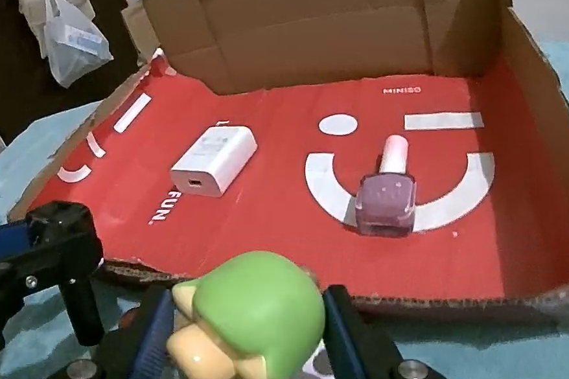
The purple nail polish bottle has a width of 3 centimeters.
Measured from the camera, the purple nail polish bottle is 21 centimeters away.
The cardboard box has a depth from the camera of 33 centimeters.
